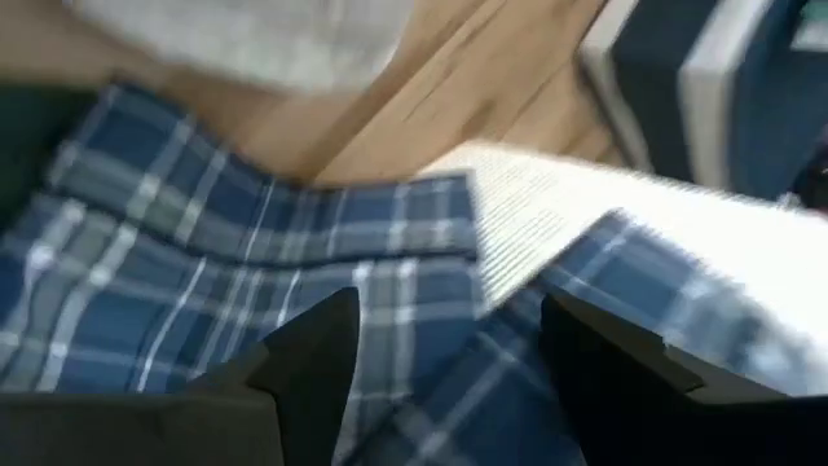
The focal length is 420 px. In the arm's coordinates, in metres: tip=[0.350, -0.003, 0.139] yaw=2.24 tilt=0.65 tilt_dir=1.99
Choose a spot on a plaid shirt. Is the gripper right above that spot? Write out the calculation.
Plaid shirt: pixel (174, 251)
Going straight down, the gripper lands at: (263, 160)
Gap right in the image ≈ -0.052 m
Gap up in the image ≈ -0.029 m
Image right, in the arm's axes = (cos(yaw), sin(yaw)) = (cos(2.24), sin(2.24)) = (-0.620, 0.784)
Image up, in the arm's axes = (-sin(yaw), cos(yaw)) = (-0.784, -0.620)
Move = gap right * image right + gap up * image up = -0.052 * (-0.620, 0.784) + (-0.029) * (-0.784, -0.620) = (0.055, -0.023) m
Target = tip + move = (0.350, -0.003) + (0.055, -0.023) = (0.405, -0.026) m
Length of the move = sqrt(0.055^2 + (-0.023)^2) = 0.060 m
Lined up (within 0.02 m)? 0.060 >= 0.02, so no
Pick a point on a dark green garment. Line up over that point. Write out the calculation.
Dark green garment: pixel (42, 109)
Going straight down, the gripper lands at: (263, 160)
Gap right in the image ≈ -0.079 m
Gap up in the image ≈ 0.037 m
Image right, in the arm's axes = (cos(yaw), sin(yaw)) = (cos(2.24), sin(2.24)) = (-0.620, 0.784)
Image up, in the arm's axes = (-sin(yaw), cos(yaw)) = (-0.784, -0.620)
Move = gap right * image right + gap up * image up = -0.079 * (-0.620, 0.784) + 0.037 * (-0.784, -0.620) = (0.020, -0.085) m
Target = tip + move = (0.350, -0.003) + (0.020, -0.085) = (0.370, -0.088) m
Length of the move = sqrt(0.020^2 + (-0.085)^2) = 0.087 m
Lined up already (within 0.02 m)? 0.087 >= 0.02, so no
